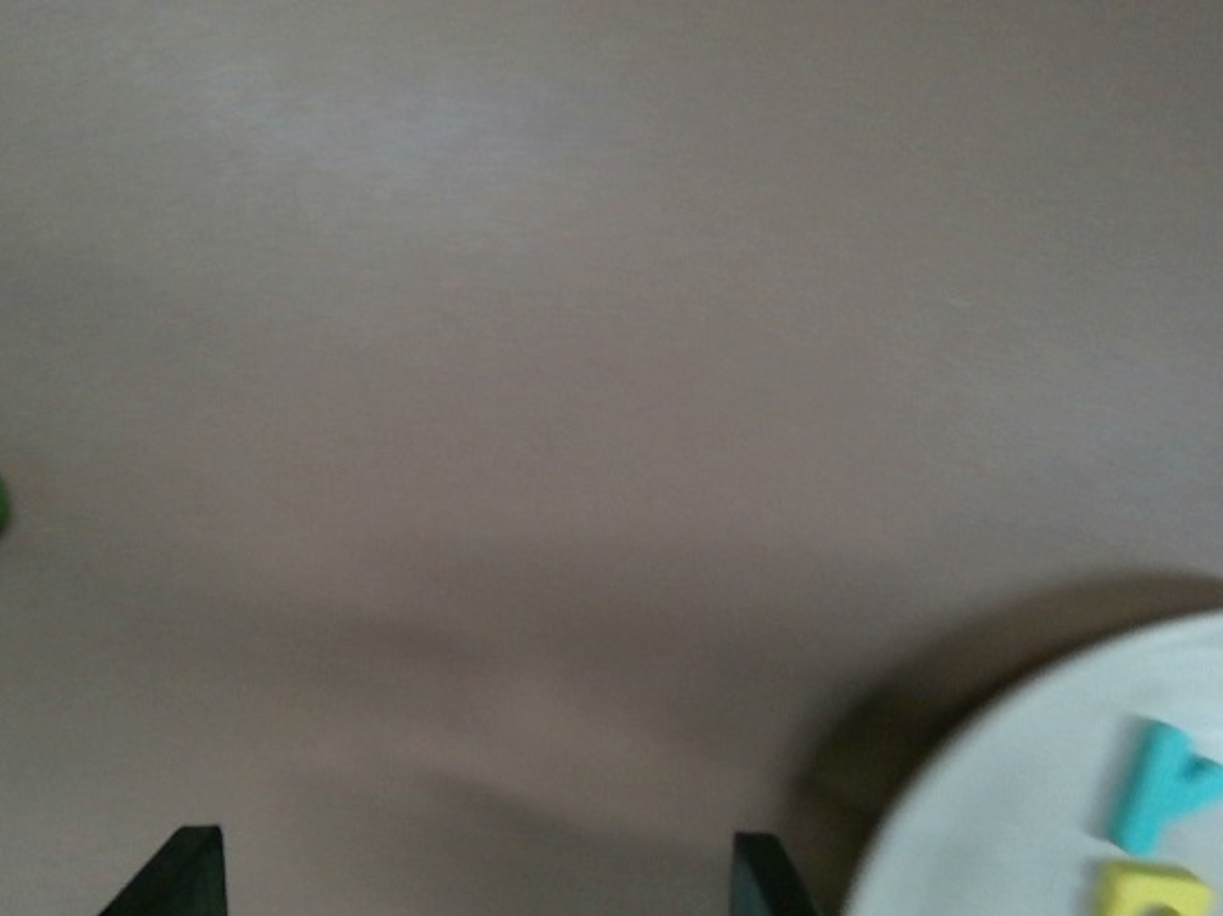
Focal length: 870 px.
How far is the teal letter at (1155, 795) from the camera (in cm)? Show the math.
Physical size ≈ 3.2 cm
Edges: (1115, 844), (1194, 750)
Size in the image = √((1194 - 1115)² + (844 - 750)²) = 123 px
Distance from the camera = focal length × physical size / size in the image = 870 × 3.2 / 123 = 22.6 cm
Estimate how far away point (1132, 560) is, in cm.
21.7
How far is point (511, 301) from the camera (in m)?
0.212
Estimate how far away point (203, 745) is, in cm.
23.7
